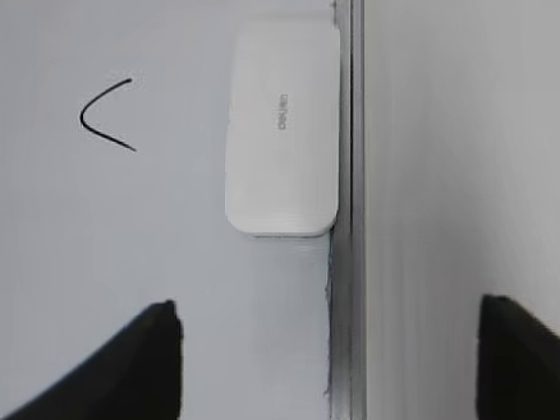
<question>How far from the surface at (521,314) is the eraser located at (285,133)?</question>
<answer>about 0.255 m</answer>
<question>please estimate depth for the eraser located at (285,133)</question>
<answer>about 0.352 m</answer>
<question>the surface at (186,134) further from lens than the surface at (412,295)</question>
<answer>yes</answer>
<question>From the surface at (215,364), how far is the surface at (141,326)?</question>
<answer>about 0.227 m</answer>
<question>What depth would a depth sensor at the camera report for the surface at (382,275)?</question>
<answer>about 0.330 m</answer>
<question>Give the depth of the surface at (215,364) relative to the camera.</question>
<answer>about 0.325 m</answer>
